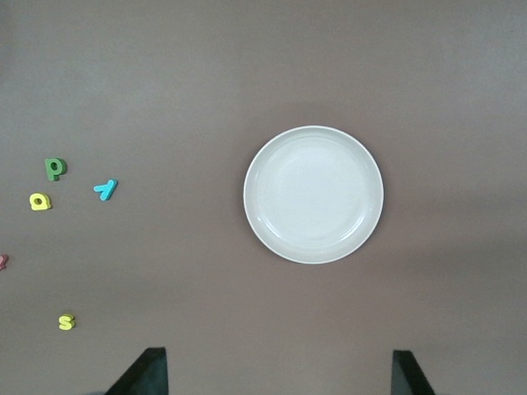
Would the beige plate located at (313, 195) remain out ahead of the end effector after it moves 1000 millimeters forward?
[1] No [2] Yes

[1] No

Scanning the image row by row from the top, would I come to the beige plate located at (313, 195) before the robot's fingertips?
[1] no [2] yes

[2] yes

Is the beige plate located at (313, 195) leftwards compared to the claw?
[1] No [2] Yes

[1] No

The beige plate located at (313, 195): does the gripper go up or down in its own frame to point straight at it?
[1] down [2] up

[2] up

